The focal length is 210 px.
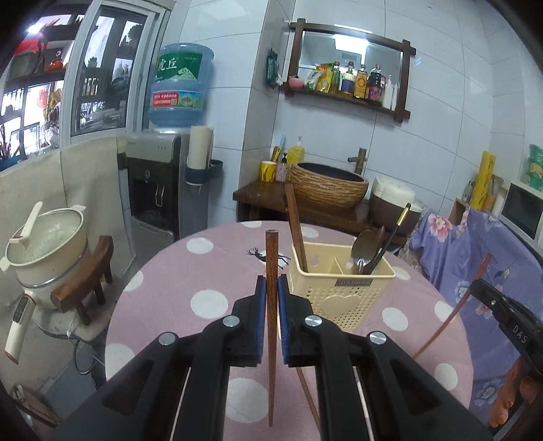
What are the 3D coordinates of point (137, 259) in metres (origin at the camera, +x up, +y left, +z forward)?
(-0.177, 0.773, 1.004)

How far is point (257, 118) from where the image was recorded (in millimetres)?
932

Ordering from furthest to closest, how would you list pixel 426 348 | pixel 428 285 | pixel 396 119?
1. pixel 396 119
2. pixel 428 285
3. pixel 426 348

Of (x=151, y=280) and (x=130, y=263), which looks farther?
(x=130, y=263)

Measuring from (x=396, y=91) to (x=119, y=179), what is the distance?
60.36 inches

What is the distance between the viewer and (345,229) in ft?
2.774

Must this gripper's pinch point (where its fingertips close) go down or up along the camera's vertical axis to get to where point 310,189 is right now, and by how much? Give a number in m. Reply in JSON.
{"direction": "up", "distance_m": 0.200}

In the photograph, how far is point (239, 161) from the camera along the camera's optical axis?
0.925 m

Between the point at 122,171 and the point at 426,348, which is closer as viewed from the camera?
the point at 426,348

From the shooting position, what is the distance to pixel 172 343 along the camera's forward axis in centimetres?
6.1

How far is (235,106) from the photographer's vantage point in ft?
2.673

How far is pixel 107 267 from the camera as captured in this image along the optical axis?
1.269 ft

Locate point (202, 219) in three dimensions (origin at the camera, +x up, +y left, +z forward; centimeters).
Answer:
(4.3, 36.6, 105.8)

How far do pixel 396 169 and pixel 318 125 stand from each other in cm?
54.4

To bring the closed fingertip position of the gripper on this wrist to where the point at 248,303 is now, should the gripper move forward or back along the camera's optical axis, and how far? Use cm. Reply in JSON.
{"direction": "back", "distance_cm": 3.9}

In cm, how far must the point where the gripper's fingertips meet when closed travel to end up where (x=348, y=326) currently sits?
24.2

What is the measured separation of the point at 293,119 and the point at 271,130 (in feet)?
0.508

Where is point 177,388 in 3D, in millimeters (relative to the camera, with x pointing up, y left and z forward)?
(-54, 32, 49)

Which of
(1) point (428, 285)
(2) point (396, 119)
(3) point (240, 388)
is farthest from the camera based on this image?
(2) point (396, 119)

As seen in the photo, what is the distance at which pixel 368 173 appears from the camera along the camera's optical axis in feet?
3.719

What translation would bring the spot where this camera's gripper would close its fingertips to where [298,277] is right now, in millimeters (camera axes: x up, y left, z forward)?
(-24, -32, 109)

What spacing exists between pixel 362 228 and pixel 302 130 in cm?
70.8

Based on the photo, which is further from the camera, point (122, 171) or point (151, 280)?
point (122, 171)

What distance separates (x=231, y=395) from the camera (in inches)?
8.20

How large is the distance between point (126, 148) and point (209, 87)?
483 mm

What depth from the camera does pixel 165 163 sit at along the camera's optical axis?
0.701 meters

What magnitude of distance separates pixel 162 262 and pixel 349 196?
0.744 metres
